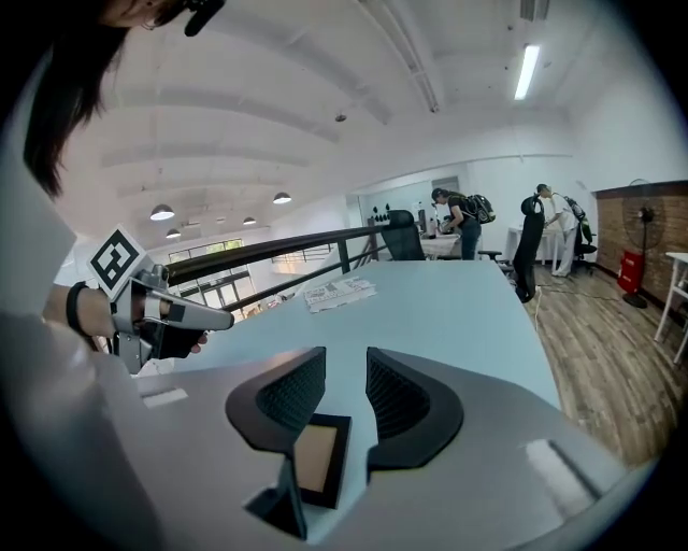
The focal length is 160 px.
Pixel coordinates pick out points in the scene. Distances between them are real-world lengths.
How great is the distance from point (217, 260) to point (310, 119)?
393.8cm

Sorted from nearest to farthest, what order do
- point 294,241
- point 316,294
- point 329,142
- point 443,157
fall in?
point 316,294 → point 294,241 → point 443,157 → point 329,142

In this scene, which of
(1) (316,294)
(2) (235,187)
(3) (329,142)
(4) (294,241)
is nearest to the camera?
(1) (316,294)

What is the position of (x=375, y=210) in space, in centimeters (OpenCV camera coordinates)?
(114.3, -209.7, 557.9)

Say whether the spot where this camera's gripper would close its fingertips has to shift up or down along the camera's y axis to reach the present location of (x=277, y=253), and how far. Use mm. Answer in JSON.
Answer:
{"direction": "up", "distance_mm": 126}

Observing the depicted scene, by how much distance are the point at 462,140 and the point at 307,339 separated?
408.7 cm

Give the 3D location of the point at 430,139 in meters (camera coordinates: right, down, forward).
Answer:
(1.816, -2.711, 2.611)

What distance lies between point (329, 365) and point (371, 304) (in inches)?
10.63

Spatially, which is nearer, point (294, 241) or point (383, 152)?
point (294, 241)

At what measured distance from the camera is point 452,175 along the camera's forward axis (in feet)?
11.95

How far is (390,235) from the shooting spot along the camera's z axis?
1.40 metres

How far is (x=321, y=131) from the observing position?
3.25 m

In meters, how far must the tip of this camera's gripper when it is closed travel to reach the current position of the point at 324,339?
0.28

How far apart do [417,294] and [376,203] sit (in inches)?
220.29

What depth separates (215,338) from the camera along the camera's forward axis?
0.40 m

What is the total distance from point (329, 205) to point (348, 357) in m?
4.97

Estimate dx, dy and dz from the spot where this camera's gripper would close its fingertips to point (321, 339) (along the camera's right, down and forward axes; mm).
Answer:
(-46, 117, 259)

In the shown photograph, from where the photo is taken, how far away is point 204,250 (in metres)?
5.17

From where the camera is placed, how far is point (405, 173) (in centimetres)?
318.2

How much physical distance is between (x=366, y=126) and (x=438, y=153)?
1856 millimetres

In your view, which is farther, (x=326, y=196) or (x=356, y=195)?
(x=356, y=195)

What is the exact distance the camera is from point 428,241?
6.362 ft

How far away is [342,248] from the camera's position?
1131mm

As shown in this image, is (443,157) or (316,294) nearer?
(316,294)

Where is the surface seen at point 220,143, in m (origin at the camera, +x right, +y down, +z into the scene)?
(-2.773, -2.814, 2.553)

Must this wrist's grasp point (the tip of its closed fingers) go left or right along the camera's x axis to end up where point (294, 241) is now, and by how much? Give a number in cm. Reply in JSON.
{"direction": "left", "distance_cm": 24.8}

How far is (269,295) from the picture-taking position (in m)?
0.71
